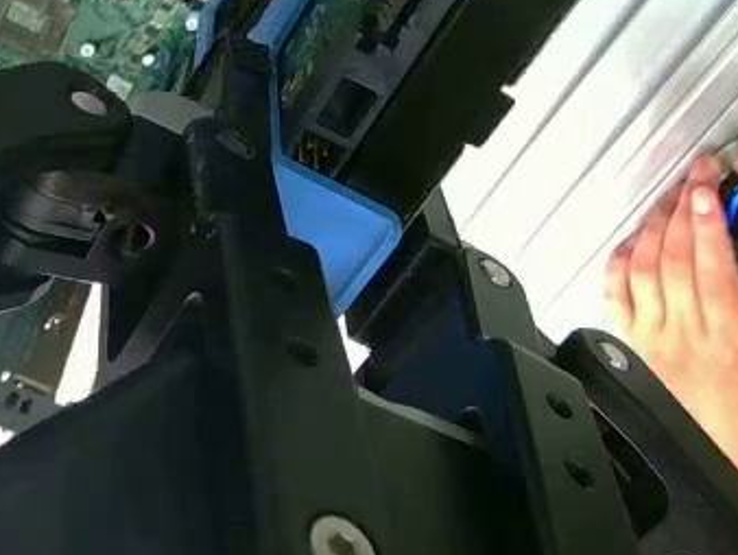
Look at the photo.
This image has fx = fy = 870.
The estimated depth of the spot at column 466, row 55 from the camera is 11 cm.
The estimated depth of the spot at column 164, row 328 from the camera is 10 cm.
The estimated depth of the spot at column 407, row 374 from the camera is 12 cm.
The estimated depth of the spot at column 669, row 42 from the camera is 47 cm.
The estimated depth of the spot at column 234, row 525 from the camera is 7 cm.
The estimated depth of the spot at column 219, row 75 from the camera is 14 cm.
